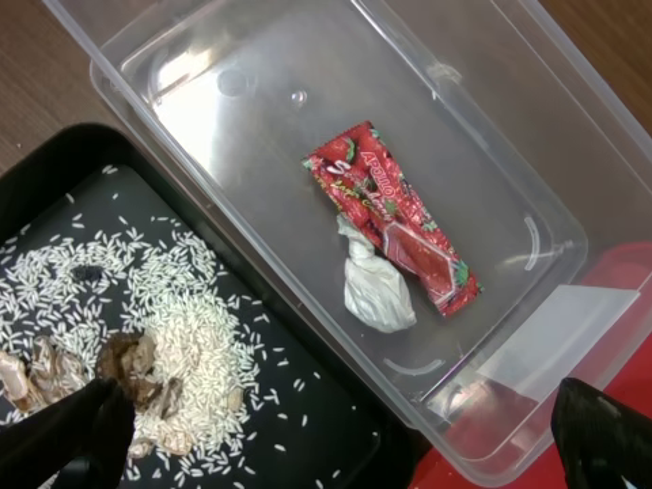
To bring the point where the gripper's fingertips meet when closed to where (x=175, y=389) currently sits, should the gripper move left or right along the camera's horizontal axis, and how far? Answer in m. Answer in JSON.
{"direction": "left", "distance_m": 0.090}

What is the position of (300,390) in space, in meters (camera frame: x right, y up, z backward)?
(-0.015, -0.091, -0.275)

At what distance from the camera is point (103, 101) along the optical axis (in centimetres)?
28.4

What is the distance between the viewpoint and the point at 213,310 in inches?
10.77

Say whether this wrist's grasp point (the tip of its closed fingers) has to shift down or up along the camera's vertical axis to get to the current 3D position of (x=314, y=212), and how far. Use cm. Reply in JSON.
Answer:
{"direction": "up", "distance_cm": 5.5}

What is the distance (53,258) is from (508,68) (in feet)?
0.964

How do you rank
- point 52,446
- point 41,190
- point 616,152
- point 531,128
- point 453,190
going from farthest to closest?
point 453,190
point 531,128
point 41,190
point 616,152
point 52,446

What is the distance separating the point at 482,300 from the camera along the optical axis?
0.299 meters

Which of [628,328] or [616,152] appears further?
[616,152]

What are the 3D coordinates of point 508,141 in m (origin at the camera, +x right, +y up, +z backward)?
(0.130, 0.073, -0.308)

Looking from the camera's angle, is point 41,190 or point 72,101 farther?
point 72,101

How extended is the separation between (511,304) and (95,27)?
332mm

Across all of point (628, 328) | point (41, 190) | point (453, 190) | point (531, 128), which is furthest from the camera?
point (453, 190)

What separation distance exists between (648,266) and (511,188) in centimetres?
10.9

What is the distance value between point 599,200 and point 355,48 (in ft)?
0.634

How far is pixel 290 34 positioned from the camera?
1.007 feet

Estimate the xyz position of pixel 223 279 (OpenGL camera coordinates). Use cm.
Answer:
(-6.3, -2.2, -27.7)

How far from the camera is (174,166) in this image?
0.905 feet

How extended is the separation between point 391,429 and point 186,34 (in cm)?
29.0

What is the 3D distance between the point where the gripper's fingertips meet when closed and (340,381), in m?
0.191

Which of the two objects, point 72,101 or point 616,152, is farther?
point 72,101

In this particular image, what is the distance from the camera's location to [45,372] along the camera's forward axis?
10.01 inches

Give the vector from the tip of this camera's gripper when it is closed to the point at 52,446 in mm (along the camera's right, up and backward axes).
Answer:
(-47, 1, 22)

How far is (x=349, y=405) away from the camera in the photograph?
0.278 m

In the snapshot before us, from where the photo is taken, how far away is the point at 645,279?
0.714 feet

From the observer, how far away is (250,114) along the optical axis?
29.5cm

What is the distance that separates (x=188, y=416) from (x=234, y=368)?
0.037 metres
